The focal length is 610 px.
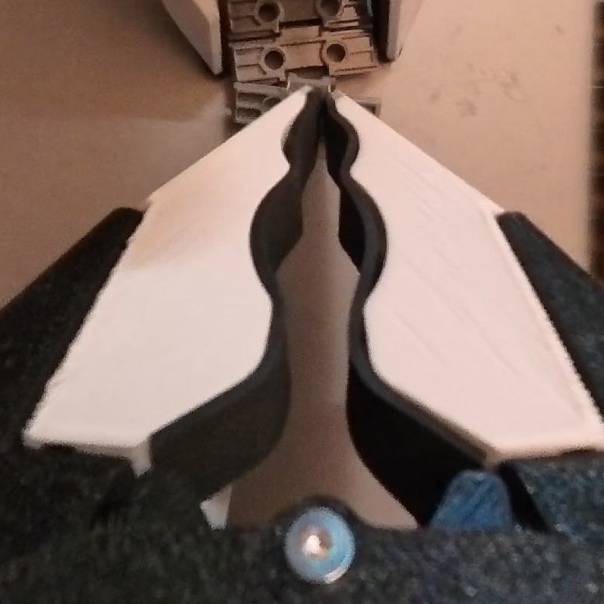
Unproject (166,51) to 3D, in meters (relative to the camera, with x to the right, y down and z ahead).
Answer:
(-0.036, -0.067, 0.154)

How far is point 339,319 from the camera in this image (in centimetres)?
17.1

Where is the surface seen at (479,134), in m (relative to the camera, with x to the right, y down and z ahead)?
(0.049, -0.046, 0.160)

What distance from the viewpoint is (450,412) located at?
7.1 centimetres

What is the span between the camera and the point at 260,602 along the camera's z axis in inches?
2.19

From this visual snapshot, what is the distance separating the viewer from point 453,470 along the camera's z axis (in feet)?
0.240

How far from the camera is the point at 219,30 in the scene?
13.5cm

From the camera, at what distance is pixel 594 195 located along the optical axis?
6.47 inches

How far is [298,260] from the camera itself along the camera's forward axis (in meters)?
0.168

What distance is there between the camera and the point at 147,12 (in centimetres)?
15.1

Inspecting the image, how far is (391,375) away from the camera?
0.075 m

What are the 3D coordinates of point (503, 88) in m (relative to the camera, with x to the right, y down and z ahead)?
(0.056, -0.059, 0.157)
